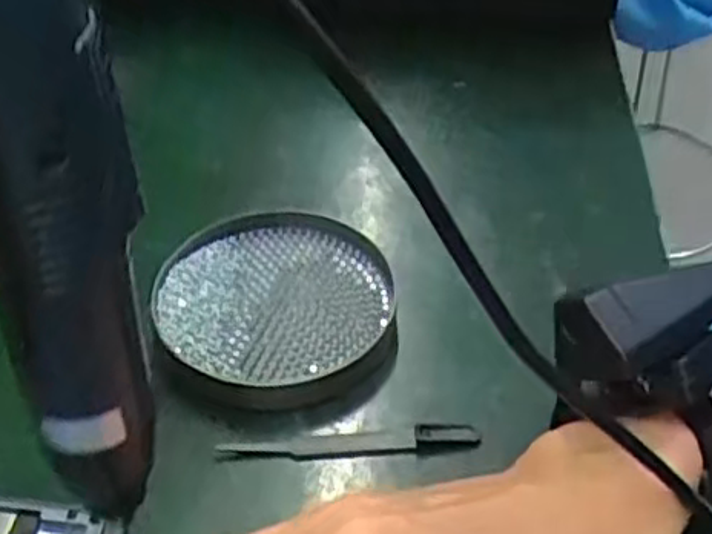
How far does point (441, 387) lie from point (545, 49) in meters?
0.401

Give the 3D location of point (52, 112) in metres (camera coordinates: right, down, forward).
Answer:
(-0.059, -0.030, 0.189)

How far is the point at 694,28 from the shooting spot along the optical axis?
4.453 feet

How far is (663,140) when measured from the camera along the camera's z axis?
79.91 inches

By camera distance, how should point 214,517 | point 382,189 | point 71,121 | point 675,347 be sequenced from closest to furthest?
point 71,121 → point 675,347 → point 214,517 → point 382,189

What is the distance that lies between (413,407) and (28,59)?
0.280 m

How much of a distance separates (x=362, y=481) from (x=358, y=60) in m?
0.494

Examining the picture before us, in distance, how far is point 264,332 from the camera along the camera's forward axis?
1.476 ft

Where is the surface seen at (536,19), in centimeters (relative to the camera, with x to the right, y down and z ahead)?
(13.0, -17.9, 68.5)

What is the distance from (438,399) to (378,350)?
3.7 centimetres

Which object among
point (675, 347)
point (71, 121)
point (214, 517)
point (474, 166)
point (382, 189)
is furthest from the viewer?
point (474, 166)

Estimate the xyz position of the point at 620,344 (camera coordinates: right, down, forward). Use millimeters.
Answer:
(85, 25, 303)

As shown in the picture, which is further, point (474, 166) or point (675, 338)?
point (474, 166)

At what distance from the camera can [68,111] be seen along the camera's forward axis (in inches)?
7.51

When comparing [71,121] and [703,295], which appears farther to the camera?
[703,295]

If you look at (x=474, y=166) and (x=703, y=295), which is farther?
(x=474, y=166)

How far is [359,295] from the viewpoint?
469 millimetres

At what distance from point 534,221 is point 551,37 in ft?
0.792

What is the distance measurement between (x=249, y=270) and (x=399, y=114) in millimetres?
183

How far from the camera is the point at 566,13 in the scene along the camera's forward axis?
0.669m

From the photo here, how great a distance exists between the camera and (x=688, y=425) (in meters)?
0.315

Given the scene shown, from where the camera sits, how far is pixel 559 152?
0.589 meters

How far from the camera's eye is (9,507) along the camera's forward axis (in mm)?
333
